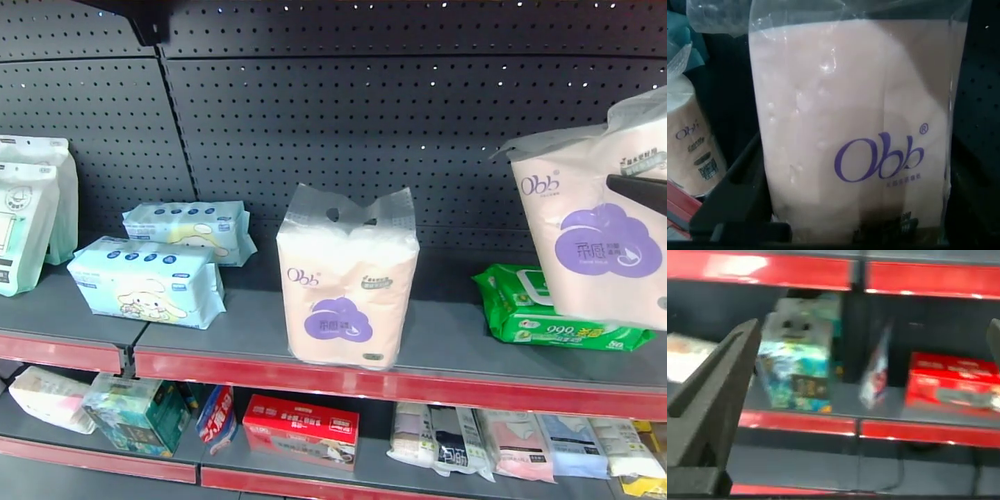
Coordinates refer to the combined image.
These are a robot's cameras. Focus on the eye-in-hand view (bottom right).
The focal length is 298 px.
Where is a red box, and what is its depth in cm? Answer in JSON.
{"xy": [958, 386], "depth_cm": 62.1}
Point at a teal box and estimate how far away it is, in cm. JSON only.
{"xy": [794, 363], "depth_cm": 55.1}
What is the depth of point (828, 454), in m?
1.02
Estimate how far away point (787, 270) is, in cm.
38.5
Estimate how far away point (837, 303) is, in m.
0.65
